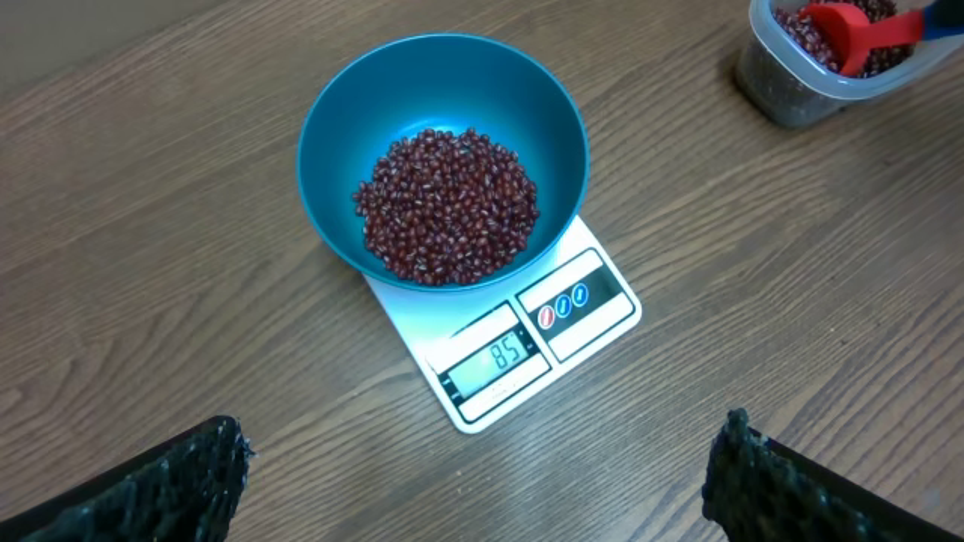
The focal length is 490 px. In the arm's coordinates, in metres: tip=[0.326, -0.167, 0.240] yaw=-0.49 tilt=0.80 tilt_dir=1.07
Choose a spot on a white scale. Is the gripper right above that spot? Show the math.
White scale: at (497, 337)
Going straight down, the gripper lands at: (477, 448)
Offset right in the picture ~ 0.012 m
Offset up in the picture ~ 0.070 m
Picture right, in the arm's axes = (cos(yaw), sin(yaw)) = (cos(-0.49), sin(-0.49)) = (0.882, -0.471)
Picture up, in the arm's axes = (-sin(yaw), cos(yaw)) = (0.471, 0.882)
Move = offset right * picture right + offset up * picture up = 0.012 * (0.882, -0.471) + 0.070 * (0.471, 0.882) = (0.044, 0.056) m
Target = tip + move = (0.326, -0.167) + (0.044, 0.056) = (0.370, -0.111) m
Length of the move = sqrt(0.044**2 + 0.056**2) = 0.071 m
Lined up (within 0.02 m)? 0.071 >= 0.02, so no
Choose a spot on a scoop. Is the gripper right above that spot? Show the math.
Scoop: at (854, 36)
Going straight down, the gripper lands at: (477, 448)
Offset right in the picture ~ 0.275 m
Offset up in the picture ~ 0.286 m
Picture right, in the arm's axes = (cos(yaw), sin(yaw)) = (cos(-0.49), sin(-0.49)) = (0.882, -0.471)
Picture up, in the arm's axes = (-sin(yaw), cos(yaw)) = (0.471, 0.882)
Move = offset right * picture right + offset up * picture up = 0.275 * (0.882, -0.471) + 0.286 * (0.471, 0.882) = (0.377, 0.123) m
Target = tip + move = (0.326, -0.167) + (0.377, 0.123) = (0.703, -0.044) m
Length of the move = sqrt(0.377**2 + 0.123**2) = 0.397 m
Lined up (within 0.02 m)? 0.397 >= 0.02, so no
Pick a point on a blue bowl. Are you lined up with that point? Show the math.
Blue bowl: at (443, 82)
Going straight down, the gripper lands at: (477, 448)
Offset right in the picture ~ -0.027 m
Offset up in the picture ~ 0.235 m
Picture right, in the arm's axes = (cos(yaw), sin(yaw)) = (cos(-0.49), sin(-0.49)) = (0.882, -0.471)
Picture up, in the arm's axes = (-sin(yaw), cos(yaw)) = (0.471, 0.882)
Move = offset right * picture right + offset up * picture up = -0.027 * (0.882, -0.471) + 0.235 * (0.471, 0.882) = (0.087, 0.220) m
Target = tip + move = (0.326, -0.167) + (0.087, 0.220) = (0.413, 0.053) m
Length of the move = sqrt(0.087**2 + 0.220**2) = 0.237 m
Lined up (within 0.02 m)? 0.237 >= 0.02, so no
